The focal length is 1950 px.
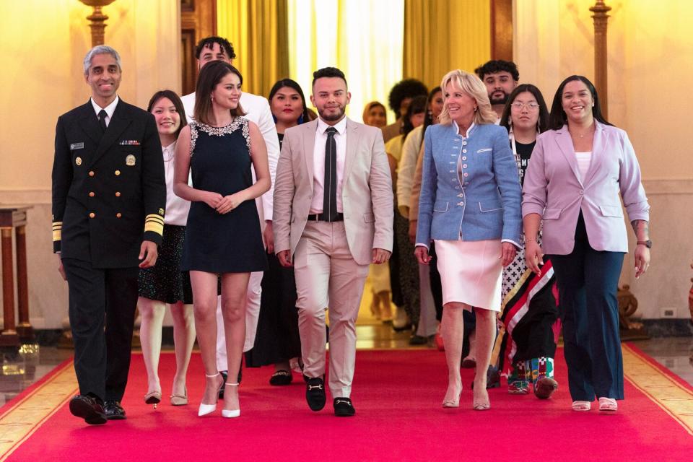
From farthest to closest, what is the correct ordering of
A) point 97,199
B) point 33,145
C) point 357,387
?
point 33,145
point 357,387
point 97,199

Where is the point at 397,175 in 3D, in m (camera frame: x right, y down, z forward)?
(0.37, -0.40, 14.07)

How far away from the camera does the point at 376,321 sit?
16.7 meters

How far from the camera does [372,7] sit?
82.2ft

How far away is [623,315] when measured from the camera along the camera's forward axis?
45.4 feet

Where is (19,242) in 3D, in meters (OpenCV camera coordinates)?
(-2.33, 0.09, 13.94)

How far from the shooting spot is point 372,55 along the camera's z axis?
24909 mm

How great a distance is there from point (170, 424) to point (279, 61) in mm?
15881

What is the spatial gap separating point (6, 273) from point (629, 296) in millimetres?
4374

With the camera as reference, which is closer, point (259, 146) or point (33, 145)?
point (259, 146)

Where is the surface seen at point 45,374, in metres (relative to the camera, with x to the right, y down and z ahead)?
(-1.83, 0.87, 11.86)

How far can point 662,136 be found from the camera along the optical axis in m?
14.2

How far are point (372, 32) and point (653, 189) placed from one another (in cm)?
1115

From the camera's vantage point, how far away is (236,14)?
24.0 m

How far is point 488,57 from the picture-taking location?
21.9 metres

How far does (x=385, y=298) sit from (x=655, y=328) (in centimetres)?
304

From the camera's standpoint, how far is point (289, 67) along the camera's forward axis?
24463 mm

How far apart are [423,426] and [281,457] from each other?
3.80 feet

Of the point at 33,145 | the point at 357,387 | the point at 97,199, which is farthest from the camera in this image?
the point at 33,145

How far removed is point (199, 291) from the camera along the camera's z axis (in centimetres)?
884

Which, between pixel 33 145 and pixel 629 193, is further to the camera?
pixel 33 145

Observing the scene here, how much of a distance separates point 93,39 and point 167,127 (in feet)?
13.0
